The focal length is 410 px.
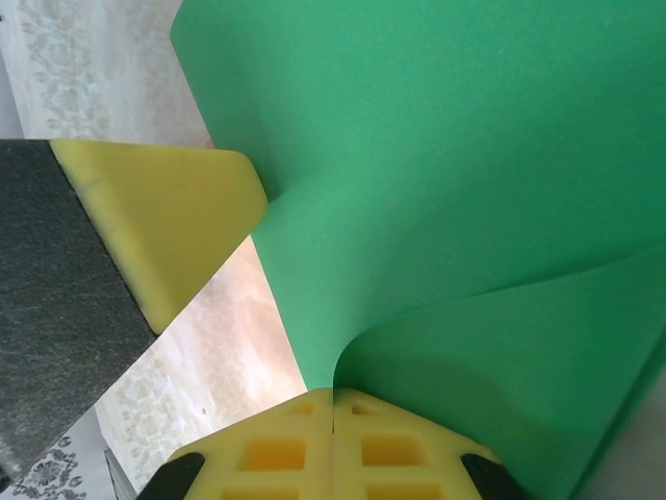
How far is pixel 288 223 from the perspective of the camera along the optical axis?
9.8 centimetres

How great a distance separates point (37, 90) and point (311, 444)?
38.9 cm

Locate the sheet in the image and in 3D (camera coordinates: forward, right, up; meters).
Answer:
[447, 156], at (0.063, 0.018, 0.015)

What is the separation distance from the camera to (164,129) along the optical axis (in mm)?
144

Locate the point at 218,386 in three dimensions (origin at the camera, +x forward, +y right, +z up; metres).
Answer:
(0.157, -0.045, -0.051)

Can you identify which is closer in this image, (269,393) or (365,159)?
(365,159)

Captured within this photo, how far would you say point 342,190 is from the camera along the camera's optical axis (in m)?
0.082

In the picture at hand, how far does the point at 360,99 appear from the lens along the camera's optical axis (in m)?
0.073

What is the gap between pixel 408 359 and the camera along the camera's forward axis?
77 millimetres

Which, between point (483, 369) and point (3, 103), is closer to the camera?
point (483, 369)

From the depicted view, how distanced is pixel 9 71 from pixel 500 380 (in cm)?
58.1

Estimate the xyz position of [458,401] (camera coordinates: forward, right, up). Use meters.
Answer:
(0.070, 0.022, -0.025)

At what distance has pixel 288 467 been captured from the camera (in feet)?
0.235

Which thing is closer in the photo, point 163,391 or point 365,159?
point 365,159

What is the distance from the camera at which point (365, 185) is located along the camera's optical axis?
77mm

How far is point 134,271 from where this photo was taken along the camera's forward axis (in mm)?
60

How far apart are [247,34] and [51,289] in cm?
7.0

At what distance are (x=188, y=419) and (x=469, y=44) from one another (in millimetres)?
202
